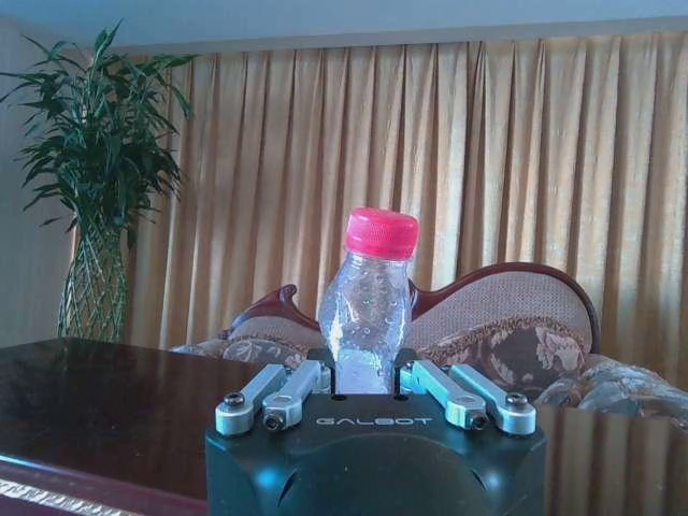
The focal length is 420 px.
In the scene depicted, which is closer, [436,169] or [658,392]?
[658,392]

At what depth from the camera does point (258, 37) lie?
8.026ft

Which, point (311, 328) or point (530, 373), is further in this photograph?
point (311, 328)

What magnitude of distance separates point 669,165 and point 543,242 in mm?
738

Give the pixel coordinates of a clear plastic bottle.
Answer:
(370, 303)

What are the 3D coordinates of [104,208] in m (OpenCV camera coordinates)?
(-1.189, -0.267, 2.123)

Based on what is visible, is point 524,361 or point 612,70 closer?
point 524,361

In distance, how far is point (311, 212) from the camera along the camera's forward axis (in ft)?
8.598

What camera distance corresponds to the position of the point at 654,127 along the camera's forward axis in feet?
7.305

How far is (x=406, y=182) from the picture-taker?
2486 mm

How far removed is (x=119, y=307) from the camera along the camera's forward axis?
7.249ft

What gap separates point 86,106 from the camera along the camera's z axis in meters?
2.052

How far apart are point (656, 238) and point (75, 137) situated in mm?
3008

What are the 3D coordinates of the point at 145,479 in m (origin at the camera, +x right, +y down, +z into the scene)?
(-0.182, 0.207, 0.392)

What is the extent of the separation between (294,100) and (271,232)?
852 millimetres

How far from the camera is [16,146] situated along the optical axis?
2525 mm

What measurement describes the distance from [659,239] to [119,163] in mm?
2808

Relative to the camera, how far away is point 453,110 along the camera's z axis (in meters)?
2.425
